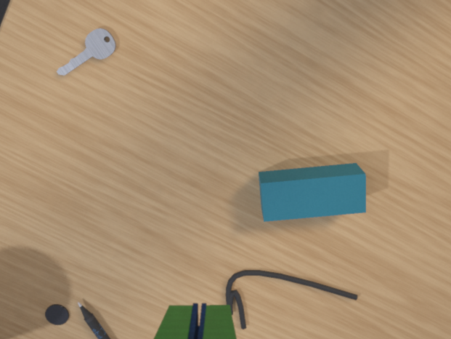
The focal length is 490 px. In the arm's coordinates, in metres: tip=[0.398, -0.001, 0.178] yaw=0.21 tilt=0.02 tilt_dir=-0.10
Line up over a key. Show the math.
Key: pixel (91, 49)
Spot straight below the gripper: (213, 134)
Offset right in the picture ≈ -0.080 m
Offset up in the picture ≈ 0.060 m
Picture right, in the arm's axes = (cos(yaw), sin(yaw)) = (cos(0.21), sin(0.21)) = (0.978, 0.208)
Picture up, in the arm's axes = (-sin(yaw), cos(yaw)) = (-0.208, 0.978)
Move = offset right × picture right + offset up × picture up = -0.080 × (0.978, 0.208) + 0.060 × (-0.208, 0.978) = (-0.091, 0.042) m
New position = tip + move = (0.398, -0.001) + (-0.091, 0.042) = (0.307, 0.041) m
Distance to move = √((-0.091)² + 0.042²) = 0.100 m
Lined up before moving (within 0.02 m)? 0.100 ≥ 0.02, so no
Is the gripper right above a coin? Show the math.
Coin: pixel (57, 314)
Spot straight below the gripper: (213, 134)
Offset right in the picture ≈ -0.129 m
Offset up in the picture ≈ -0.146 m
Picture right, in the arm's axes = (cos(yaw), sin(yaw)) = (cos(0.21), sin(0.21)) = (0.978, 0.208)
Picture up, in the arm's axes = (-sin(yaw), cos(yaw)) = (-0.208, 0.978)
Move = offset right × picture right + offset up × picture up = -0.129 × (0.978, 0.208) + (-0.146) × (-0.208, 0.978) = (-0.096, -0.170) m
New position = tip + move = (0.398, -0.001) + (-0.096, -0.170) = (0.302, -0.171) m
Distance to move = √((-0.096)² + (-0.170)²) = 0.195 m
Lined up (within 0.02 m)? 0.195 ≥ 0.02, so no
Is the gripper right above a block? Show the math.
Block: pixel (312, 192)
Spot straight below the gripper: (213, 134)
Offset right in the picture ≈ 0.068 m
Offset up in the picture ≈ -0.036 m
Picture right, in the arm's axes = (cos(yaw), sin(yaw)) = (cos(0.21), sin(0.21)) = (0.978, 0.208)
Picture up, in the arm's axes = (-sin(yaw), cos(yaw)) = (-0.208, 0.978)
Move = offset right × picture right + offset up × picture up = 0.068 × (0.978, 0.208) + (-0.036) × (-0.208, 0.978) = (0.074, -0.021) m
New position = tip + move = (0.398, -0.001) + (0.074, -0.021) = (0.472, -0.022) m
Distance to move = √(0.074² + (-0.021)²) = 0.077 m
Lined up (within 0.02 m)? 0.077 ≥ 0.02, so no
